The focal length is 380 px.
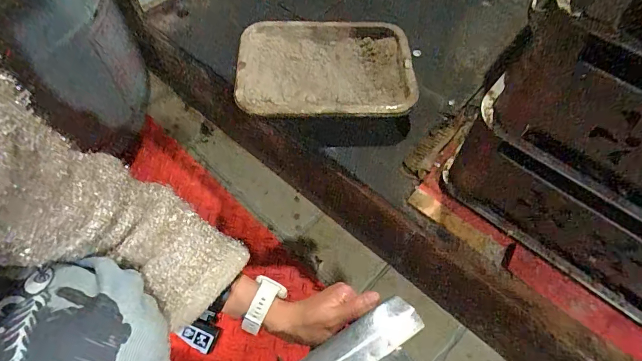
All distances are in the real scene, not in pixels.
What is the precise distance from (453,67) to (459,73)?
0.050 ft

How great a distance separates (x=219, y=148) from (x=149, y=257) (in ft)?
1.389

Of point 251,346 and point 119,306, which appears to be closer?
point 119,306

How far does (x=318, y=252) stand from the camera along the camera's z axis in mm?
665

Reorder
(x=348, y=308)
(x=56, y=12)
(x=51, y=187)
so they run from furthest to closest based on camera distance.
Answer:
(x=56, y=12), (x=348, y=308), (x=51, y=187)

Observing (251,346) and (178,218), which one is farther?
(251,346)

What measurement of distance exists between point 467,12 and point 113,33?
548 millimetres

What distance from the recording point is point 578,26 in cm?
28.3

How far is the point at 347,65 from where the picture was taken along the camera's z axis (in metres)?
0.609

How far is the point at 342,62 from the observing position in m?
0.615

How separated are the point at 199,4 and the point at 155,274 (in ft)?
1.746

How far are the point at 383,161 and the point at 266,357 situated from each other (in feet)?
1.139

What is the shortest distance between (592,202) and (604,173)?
41 millimetres

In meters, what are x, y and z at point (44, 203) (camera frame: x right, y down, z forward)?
(-0.216, 0.018, 0.299)

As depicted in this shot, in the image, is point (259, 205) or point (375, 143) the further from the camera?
point (259, 205)

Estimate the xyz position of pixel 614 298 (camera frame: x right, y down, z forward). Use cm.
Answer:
(32.9, 13.2, 42.8)

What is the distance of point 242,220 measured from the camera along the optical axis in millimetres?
694

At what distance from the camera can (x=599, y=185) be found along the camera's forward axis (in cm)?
35.6

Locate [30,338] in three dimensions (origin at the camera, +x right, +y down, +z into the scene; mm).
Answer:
(-203, 111, 268)

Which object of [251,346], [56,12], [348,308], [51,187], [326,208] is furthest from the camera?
[326,208]

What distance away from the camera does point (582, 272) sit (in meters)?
0.435

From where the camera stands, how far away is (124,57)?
2.089 feet

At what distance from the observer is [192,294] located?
384 millimetres
